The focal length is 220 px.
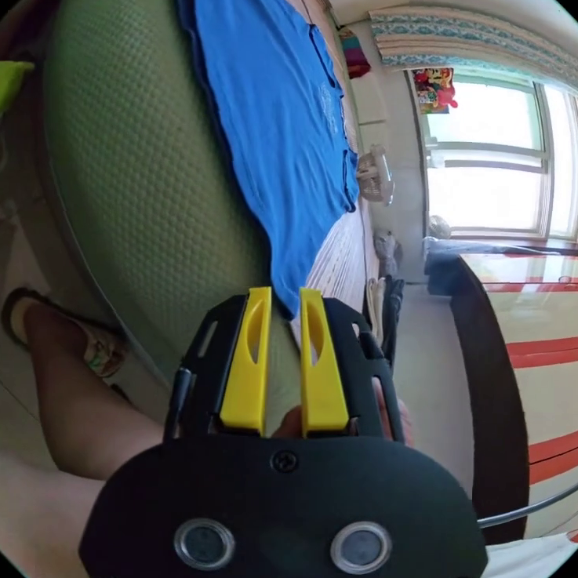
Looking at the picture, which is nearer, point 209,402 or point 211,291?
point 209,402

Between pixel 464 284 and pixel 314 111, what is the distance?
199.6 centimetres

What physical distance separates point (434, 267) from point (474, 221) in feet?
3.443

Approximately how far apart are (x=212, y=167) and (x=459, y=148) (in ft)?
9.482

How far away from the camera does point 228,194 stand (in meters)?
0.197

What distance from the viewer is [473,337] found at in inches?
54.49

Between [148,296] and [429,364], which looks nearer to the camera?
[148,296]

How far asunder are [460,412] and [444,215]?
2.145 metres

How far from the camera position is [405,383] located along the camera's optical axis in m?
1.639

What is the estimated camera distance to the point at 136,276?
0.178 m

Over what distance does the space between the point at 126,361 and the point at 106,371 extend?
0.273ft

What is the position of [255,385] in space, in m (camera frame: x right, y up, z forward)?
(-0.011, -0.032, 0.069)

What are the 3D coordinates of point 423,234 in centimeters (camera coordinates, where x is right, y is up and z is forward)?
(153.8, 61.8, 222.8)

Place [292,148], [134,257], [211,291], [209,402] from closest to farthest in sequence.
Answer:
[209,402]
[134,257]
[211,291]
[292,148]

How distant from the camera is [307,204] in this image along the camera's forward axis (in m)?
0.345

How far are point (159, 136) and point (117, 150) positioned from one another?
3.9 cm

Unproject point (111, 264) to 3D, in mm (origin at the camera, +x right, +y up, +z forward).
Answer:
(-170, 24, 170)

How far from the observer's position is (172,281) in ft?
0.623

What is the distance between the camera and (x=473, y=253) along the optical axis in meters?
1.712

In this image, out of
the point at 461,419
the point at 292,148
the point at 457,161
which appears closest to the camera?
the point at 292,148

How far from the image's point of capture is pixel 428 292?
2.236 meters

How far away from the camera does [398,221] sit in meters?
2.239

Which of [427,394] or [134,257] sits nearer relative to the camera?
[134,257]
